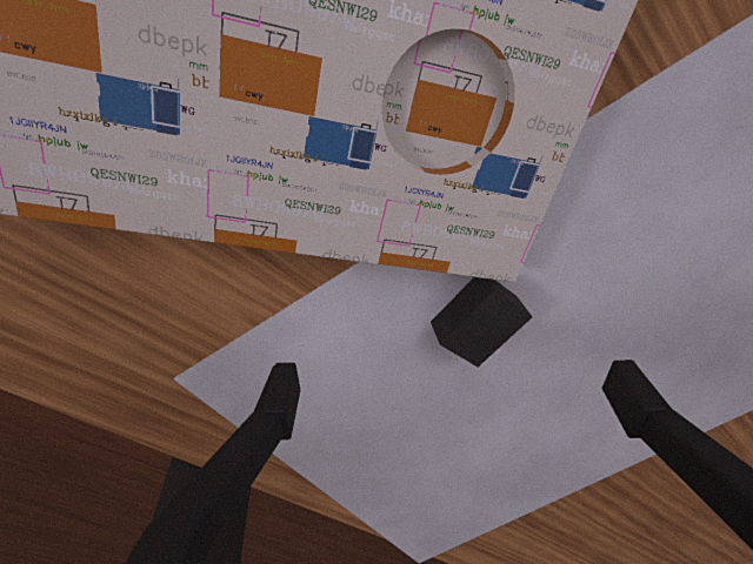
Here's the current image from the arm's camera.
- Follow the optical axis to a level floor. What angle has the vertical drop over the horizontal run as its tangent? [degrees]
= 58
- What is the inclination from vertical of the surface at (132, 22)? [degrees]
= 90
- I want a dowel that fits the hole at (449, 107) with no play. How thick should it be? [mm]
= 46
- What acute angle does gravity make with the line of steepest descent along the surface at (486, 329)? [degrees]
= 90
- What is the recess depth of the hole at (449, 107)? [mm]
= 8
